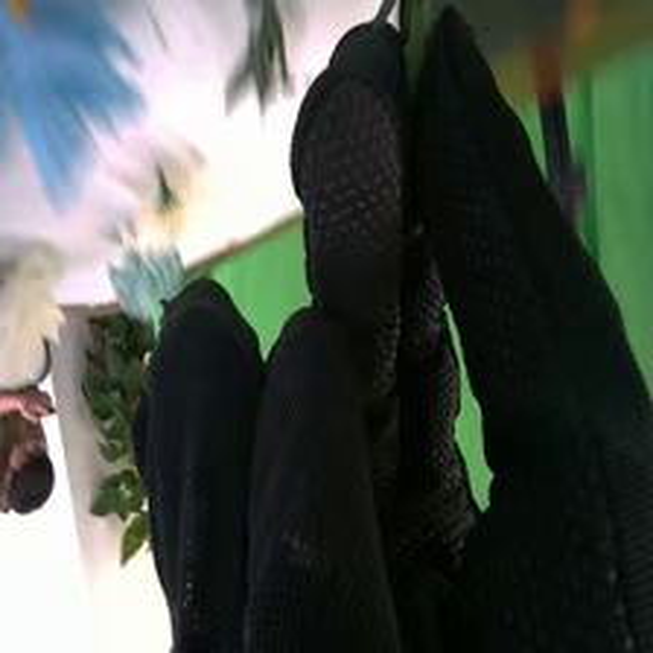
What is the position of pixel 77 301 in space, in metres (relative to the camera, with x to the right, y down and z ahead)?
(-0.216, -0.011, 0.280)

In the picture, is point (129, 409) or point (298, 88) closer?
point (298, 88)

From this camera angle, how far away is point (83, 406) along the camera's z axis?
7.943 feet

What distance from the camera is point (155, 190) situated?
179 mm

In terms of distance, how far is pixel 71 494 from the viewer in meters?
2.242

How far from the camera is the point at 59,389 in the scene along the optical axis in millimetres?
2317

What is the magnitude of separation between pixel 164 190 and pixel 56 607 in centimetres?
292.4

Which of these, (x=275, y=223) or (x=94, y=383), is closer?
(x=275, y=223)

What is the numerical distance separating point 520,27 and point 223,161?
7.09 inches

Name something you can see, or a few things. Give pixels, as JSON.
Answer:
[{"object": "green stem", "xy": [418, 27]}, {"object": "blue flower", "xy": [65, 77]}]

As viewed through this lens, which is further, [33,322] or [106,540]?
[106,540]

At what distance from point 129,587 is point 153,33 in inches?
115.36

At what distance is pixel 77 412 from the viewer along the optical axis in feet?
7.811

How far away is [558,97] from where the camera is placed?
33.0 cm

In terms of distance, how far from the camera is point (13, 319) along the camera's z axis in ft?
0.603

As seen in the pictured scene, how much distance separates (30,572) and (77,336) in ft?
3.081

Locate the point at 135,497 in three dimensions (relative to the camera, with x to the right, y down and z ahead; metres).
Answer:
(-1.435, 0.721, 2.418)

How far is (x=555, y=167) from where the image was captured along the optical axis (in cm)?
34.7
